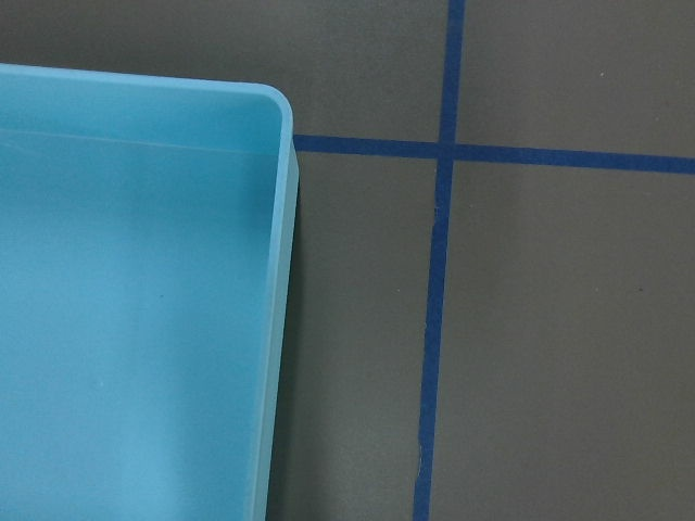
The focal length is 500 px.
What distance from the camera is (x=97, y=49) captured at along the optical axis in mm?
322

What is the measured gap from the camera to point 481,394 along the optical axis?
12.56 inches

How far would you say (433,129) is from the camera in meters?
0.32

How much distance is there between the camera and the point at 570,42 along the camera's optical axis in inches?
12.47

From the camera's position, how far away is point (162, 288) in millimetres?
319

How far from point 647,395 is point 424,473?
15.0 cm

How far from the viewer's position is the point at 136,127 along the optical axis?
290 mm

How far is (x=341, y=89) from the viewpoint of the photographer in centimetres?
32.0

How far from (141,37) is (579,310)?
13.00 inches

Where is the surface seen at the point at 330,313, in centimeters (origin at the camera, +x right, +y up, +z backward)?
(-1.1, -3.5, -32.0)

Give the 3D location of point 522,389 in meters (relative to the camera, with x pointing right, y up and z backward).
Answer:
(0.111, -0.083, -0.318)

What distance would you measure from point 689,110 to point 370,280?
0.23m

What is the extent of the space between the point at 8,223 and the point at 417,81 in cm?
27.8

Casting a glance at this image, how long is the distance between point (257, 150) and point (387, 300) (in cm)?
12.4

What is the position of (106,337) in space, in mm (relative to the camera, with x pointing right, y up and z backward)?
(-154, -50, -320)

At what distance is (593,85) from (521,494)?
264mm

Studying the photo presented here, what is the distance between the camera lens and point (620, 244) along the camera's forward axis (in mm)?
317

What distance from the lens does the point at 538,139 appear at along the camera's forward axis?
318 millimetres
